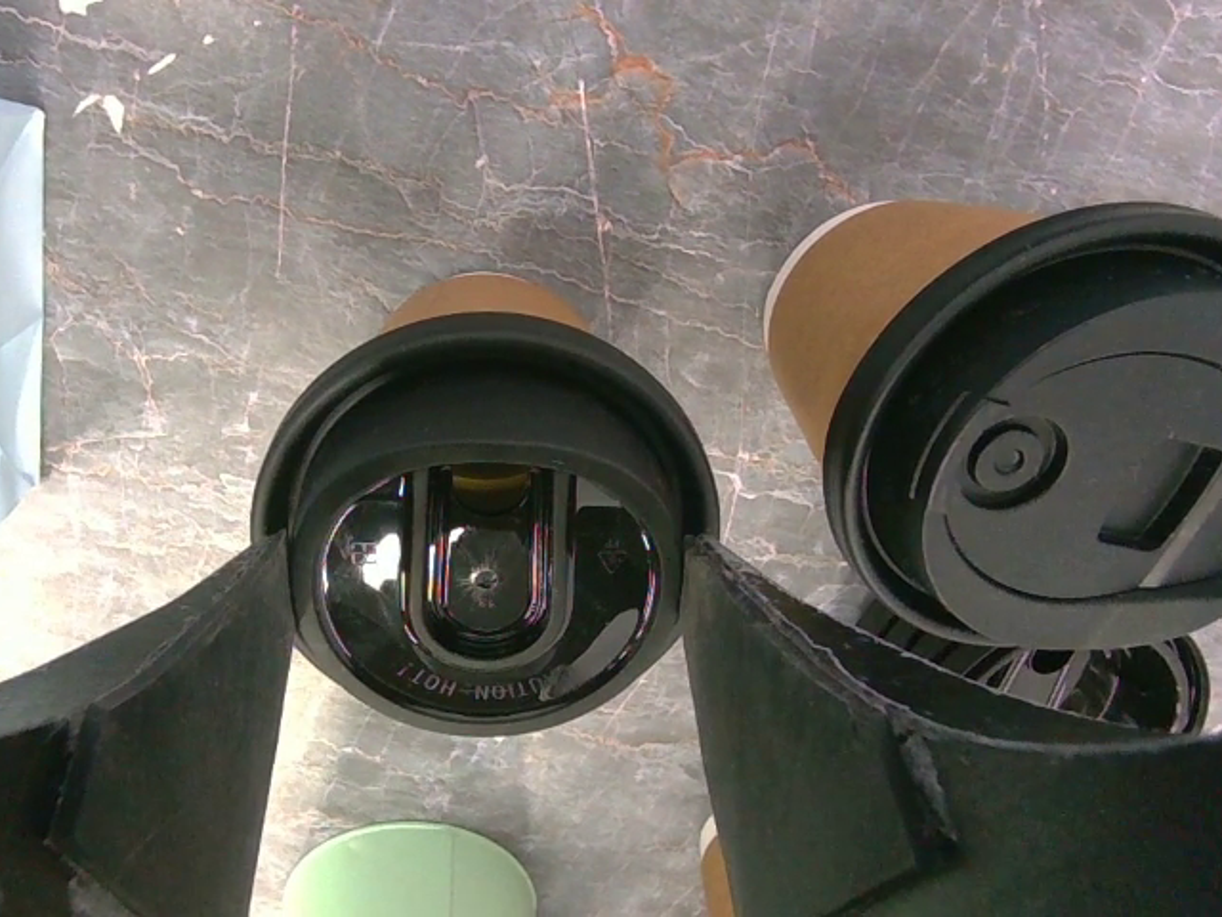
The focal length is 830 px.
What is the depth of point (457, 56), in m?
0.201
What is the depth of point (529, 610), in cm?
15.1
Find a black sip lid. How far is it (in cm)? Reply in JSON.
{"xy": [1066, 467], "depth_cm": 14.0}
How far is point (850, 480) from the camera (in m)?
0.154
